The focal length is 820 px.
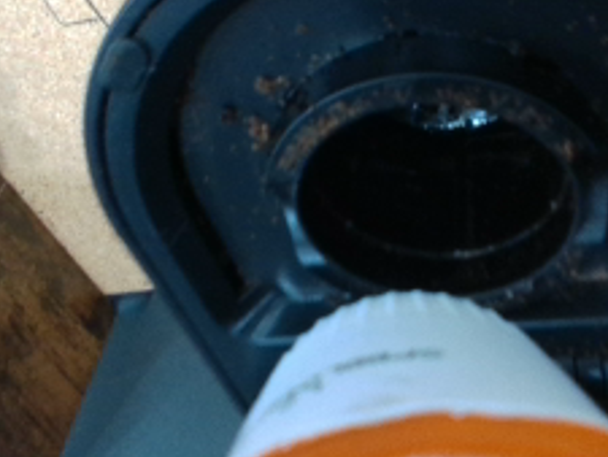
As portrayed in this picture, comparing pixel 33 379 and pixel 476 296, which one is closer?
pixel 476 296

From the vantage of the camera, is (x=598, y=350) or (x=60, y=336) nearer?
(x=598, y=350)

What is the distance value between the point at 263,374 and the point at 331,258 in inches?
1.65

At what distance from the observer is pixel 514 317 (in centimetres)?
16.0

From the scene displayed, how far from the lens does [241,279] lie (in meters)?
0.18

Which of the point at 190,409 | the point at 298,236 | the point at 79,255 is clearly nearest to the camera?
the point at 298,236

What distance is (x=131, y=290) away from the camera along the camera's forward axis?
25.76 inches

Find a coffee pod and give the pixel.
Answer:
[420,412]

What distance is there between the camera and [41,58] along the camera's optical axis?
19.37 inches

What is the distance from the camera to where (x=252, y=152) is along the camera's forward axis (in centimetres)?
14.9

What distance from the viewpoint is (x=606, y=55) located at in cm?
12.2

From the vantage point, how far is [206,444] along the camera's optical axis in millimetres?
527

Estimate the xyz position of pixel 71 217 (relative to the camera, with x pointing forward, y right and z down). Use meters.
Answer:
(0.599, -0.164, -0.008)

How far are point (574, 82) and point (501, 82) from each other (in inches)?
0.59

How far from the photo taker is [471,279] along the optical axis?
15.8 cm

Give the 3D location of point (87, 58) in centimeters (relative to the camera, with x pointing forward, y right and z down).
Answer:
(48.6, -12.5, -9.9)

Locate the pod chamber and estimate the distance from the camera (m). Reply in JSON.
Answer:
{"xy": [436, 196], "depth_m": 0.169}

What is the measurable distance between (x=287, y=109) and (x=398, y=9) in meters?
0.03

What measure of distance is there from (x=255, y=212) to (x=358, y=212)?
2.0 centimetres
